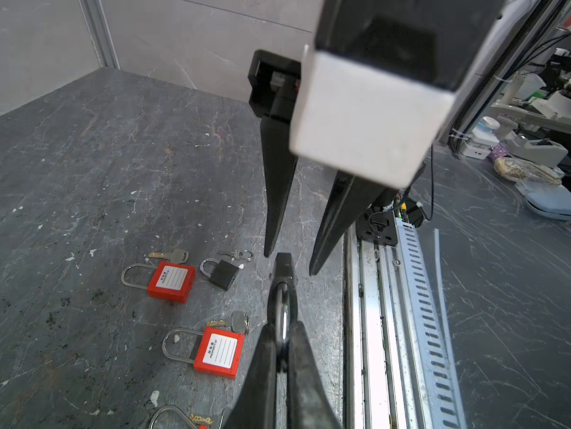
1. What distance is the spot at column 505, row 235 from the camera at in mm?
Roughly 483 millimeters from the viewpoint.
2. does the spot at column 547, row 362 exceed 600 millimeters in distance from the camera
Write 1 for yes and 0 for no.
0
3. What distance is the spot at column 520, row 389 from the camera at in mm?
309 millimeters, roughly.
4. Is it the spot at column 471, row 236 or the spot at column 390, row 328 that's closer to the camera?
The nearer one is the spot at column 390, row 328.
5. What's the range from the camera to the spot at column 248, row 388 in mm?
Its depth is about 66 millimeters.
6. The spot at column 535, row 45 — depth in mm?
The camera is 507 millimeters from the spot at column 535, row 45.
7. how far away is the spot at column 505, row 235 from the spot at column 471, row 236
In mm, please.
It's about 82 millimeters.
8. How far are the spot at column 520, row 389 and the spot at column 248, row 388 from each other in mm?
Just about 417 millimeters.
